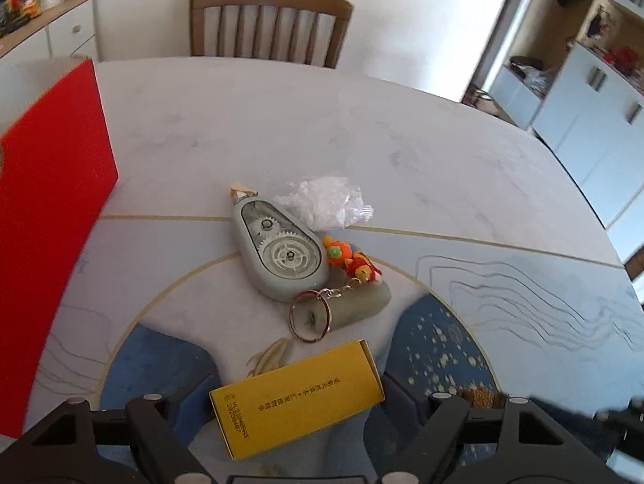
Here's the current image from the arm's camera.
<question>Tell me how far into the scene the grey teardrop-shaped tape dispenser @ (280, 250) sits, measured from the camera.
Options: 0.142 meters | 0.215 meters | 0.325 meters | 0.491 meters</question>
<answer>0.215 meters</answer>
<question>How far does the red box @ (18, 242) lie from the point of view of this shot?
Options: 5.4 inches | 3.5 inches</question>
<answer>5.4 inches</answer>
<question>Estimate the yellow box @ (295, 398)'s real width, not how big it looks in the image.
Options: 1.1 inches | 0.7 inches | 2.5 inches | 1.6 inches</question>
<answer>1.1 inches</answer>
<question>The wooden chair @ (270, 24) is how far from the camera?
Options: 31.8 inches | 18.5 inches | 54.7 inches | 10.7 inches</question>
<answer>31.8 inches</answer>
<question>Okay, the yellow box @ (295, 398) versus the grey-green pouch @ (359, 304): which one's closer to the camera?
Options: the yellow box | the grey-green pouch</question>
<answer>the yellow box</answer>
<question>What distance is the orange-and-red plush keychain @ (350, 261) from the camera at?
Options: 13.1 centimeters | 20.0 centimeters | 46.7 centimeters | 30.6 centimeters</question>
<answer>20.0 centimeters</answer>
